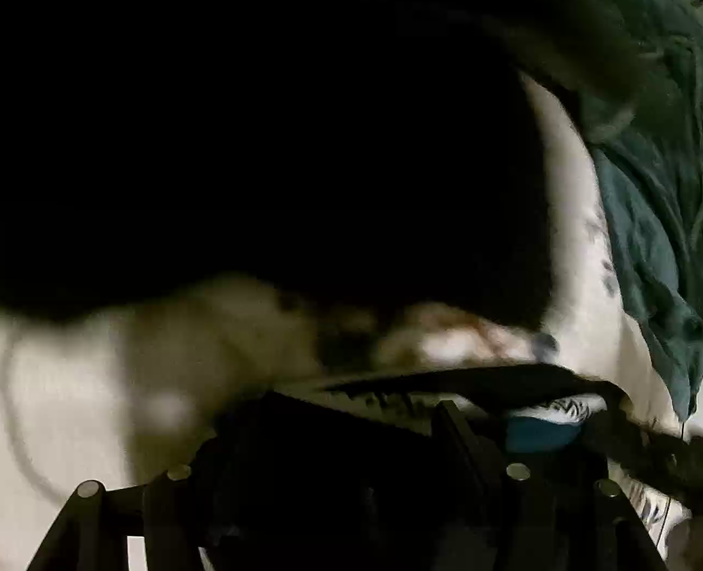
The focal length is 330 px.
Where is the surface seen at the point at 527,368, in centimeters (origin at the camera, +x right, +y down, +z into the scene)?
(9.3, 4.1, 15.6)

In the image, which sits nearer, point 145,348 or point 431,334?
point 145,348

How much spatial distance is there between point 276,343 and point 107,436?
0.073m

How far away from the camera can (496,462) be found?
0.252 feet

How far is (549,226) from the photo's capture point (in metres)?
0.200

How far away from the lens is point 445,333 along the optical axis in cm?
14.4

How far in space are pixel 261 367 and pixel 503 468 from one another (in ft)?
0.283

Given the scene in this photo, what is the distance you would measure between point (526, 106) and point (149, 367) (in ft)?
1.045

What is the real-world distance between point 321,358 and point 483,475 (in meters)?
0.072

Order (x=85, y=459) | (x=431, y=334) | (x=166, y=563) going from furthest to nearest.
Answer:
(x=431, y=334)
(x=85, y=459)
(x=166, y=563)

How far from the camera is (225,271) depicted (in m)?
0.117

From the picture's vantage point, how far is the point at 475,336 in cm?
15.0

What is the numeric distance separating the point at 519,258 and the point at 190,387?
17.9cm

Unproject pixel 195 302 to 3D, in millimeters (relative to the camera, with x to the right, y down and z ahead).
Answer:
(-55, 5, 110)

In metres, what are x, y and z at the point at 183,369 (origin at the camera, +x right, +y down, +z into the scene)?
(-0.058, 0.027, 0.103)

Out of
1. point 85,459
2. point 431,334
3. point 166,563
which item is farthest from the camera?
point 431,334

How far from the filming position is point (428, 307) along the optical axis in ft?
0.479

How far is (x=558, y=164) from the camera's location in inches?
9.08

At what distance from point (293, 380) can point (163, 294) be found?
57mm

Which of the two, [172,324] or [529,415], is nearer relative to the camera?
[172,324]

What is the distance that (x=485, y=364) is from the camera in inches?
5.84

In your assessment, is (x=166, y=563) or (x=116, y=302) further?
(x=116, y=302)

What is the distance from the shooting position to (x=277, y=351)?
0.118 m
